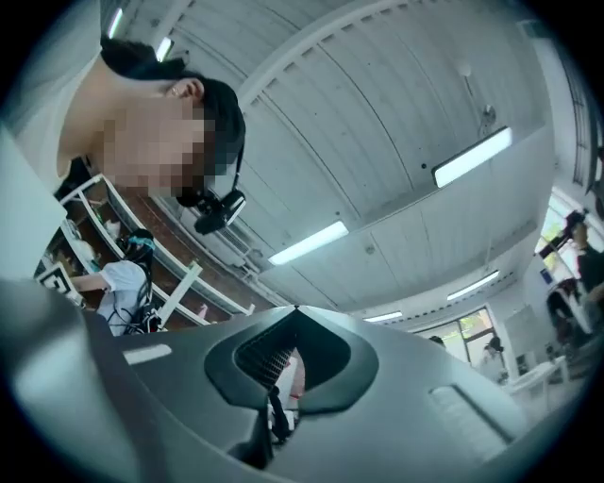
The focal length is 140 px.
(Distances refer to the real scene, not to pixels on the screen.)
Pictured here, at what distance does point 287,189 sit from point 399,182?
131.5cm

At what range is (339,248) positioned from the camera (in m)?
2.118

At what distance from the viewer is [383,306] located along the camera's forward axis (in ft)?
8.493

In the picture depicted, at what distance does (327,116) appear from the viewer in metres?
1.113

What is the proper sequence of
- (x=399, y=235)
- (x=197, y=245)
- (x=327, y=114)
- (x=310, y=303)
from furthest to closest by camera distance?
(x=310, y=303) > (x=197, y=245) > (x=399, y=235) > (x=327, y=114)

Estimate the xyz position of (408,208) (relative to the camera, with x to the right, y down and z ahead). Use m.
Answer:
(1.144, -0.325, 1.283)

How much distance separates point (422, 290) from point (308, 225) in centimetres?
250.1

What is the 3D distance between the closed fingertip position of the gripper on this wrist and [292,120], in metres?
1.654

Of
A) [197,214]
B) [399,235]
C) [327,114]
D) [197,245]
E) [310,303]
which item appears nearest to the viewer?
[327,114]

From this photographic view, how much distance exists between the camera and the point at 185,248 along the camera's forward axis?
2.193m

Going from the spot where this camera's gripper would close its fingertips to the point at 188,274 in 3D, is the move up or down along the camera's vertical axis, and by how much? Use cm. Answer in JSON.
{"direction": "down", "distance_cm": 41.3}

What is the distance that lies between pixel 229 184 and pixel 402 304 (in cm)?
420.0

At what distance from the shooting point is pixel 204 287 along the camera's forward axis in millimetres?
1669

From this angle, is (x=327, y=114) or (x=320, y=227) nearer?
(x=327, y=114)

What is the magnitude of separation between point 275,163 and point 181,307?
204.2cm

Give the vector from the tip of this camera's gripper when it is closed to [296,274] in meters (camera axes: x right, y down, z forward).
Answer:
(-0.055, 0.639, 2.633)

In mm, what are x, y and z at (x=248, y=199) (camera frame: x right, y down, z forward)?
(-719, -551, 1903)

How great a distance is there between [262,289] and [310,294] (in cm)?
112.8

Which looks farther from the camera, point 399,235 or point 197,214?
point 197,214

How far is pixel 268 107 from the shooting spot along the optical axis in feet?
3.691

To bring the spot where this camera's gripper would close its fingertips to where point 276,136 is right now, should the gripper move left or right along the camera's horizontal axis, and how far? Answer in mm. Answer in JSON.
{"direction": "left", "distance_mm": 237}

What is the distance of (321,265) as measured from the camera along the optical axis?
245.1 cm

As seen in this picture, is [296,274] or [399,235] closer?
[399,235]

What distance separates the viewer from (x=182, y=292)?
55.44 inches

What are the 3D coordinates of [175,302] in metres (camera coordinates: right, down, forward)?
(-1.511, 0.772, 1.315)

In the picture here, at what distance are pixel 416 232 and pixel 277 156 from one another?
204.5cm

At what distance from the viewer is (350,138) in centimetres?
120.0
